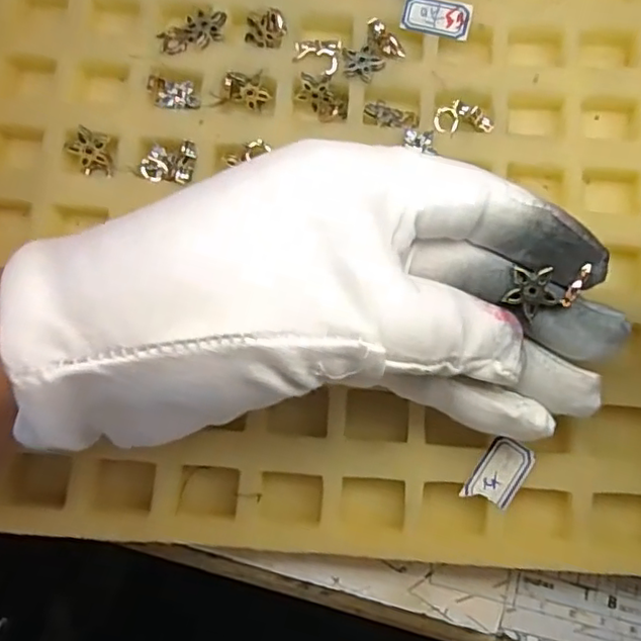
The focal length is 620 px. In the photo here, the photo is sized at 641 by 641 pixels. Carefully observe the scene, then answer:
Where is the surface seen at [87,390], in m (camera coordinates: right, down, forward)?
(-0.046, 0.014, 0.130)

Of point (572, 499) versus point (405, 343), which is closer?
point (405, 343)

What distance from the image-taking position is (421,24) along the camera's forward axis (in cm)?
21.1

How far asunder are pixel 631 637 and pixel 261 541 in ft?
0.401

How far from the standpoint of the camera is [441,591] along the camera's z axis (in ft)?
0.666

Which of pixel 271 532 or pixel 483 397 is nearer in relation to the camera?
pixel 483 397

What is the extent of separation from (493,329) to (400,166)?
0.048 metres

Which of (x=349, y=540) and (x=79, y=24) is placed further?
(x=79, y=24)

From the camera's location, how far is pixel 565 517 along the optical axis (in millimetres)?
187

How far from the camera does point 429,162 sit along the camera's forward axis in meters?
0.148

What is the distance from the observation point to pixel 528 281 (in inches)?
6.16

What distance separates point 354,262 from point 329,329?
0.016 metres

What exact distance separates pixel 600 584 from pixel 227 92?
0.674 ft

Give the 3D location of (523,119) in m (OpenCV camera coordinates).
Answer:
(0.072, -0.071, 0.209)

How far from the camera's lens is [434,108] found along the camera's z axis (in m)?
0.209

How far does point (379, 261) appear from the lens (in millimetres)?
138

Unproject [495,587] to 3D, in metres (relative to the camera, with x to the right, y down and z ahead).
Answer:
(0.057, 0.086, 0.203)

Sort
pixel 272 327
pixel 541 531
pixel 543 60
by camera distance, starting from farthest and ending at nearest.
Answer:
1. pixel 543 60
2. pixel 541 531
3. pixel 272 327

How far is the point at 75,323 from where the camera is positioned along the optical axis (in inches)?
4.95

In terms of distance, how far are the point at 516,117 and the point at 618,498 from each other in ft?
0.424

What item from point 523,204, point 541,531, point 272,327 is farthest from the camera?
point 541,531

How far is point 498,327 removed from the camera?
15.8 cm

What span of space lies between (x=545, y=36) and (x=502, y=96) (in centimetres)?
2.8
